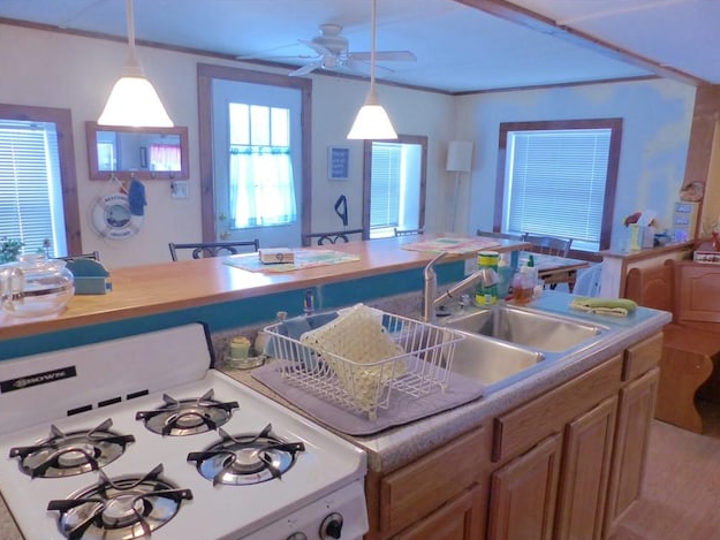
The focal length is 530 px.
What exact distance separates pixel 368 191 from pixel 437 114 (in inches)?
51.3

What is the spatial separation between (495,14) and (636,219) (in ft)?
7.01

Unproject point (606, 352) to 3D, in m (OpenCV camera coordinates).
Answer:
(0.82, 0.27, 1.76)

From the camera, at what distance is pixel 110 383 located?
1.27 m

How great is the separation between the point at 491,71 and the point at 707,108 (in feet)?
5.33

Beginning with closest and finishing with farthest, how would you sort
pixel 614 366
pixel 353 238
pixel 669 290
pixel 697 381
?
pixel 614 366, pixel 697 381, pixel 669 290, pixel 353 238

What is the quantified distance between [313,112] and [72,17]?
202 cm

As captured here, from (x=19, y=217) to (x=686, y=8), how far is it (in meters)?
3.74

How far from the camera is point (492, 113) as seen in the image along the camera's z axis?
18.3 ft

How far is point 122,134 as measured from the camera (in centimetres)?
363

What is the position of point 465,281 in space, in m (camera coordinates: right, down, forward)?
(0.36, 0.04, 1.82)

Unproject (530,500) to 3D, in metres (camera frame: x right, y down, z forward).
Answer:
(0.51, 0.69, 1.59)

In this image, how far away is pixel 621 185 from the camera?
472cm

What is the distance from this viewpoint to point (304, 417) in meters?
1.20

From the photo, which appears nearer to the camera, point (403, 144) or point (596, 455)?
point (596, 455)

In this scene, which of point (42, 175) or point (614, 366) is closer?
point (614, 366)

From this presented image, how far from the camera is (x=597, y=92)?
4.77 m

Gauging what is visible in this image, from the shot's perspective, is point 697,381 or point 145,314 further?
point 697,381

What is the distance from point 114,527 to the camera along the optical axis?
86 centimetres

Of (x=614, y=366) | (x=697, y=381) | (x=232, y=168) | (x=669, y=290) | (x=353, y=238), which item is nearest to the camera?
(x=614, y=366)

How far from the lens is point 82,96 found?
3.44 metres

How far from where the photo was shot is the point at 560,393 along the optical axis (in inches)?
62.4

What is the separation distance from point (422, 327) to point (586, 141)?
400cm
